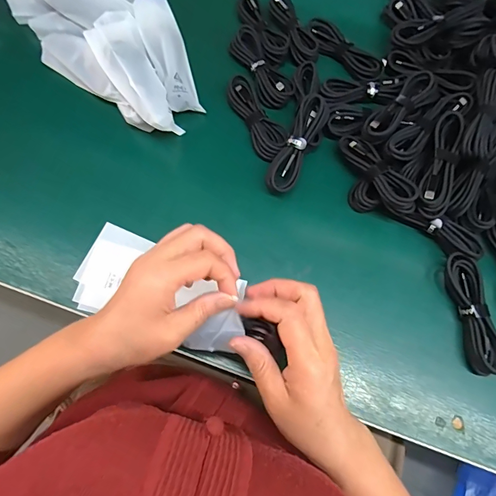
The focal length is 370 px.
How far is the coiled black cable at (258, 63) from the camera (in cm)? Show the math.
Opposite edges: (236, 33), (285, 105)
True span ≈ 10.3 cm
Apparent span = √((285 − 236)² + (105 − 33)²) = 87 px
Distance = focal length × true span / apparent span = 370 × 10.3 / 87 = 43.8 cm
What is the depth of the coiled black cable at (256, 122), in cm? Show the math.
Opposite edges: (228, 85), (278, 152)
True span ≈ 9.6 cm
Apparent span = √((278 − 228)² + (152 − 85)²) = 84 px
Distance = focal length × true span / apparent span = 370 × 9.6 / 84 = 42.3 cm
